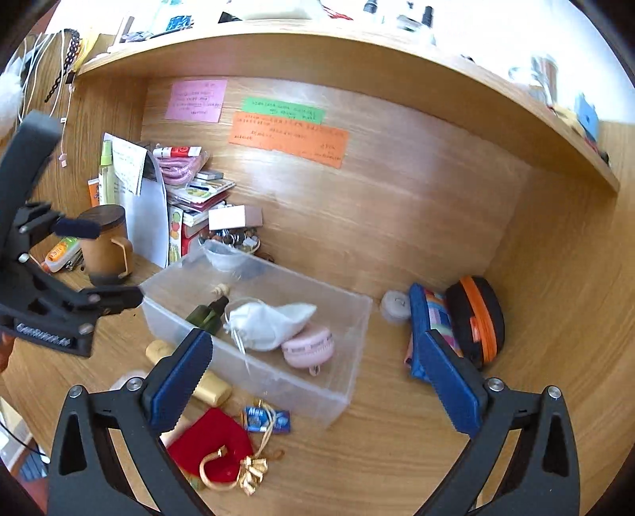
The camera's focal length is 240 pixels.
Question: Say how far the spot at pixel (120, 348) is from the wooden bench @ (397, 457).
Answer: ~359 mm.

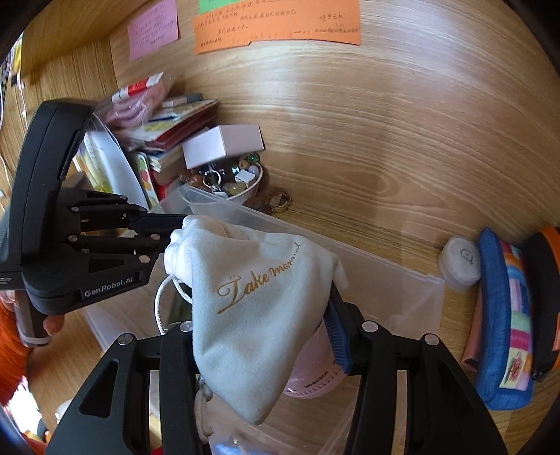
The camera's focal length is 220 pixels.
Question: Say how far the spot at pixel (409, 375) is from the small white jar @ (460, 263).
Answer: ~195 mm.

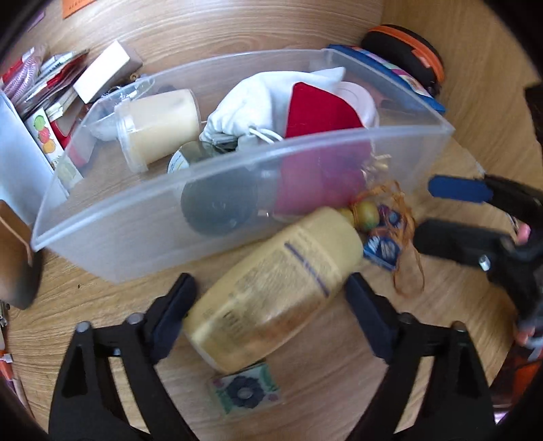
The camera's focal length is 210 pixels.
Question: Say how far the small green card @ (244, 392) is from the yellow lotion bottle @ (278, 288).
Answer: ~66 mm.

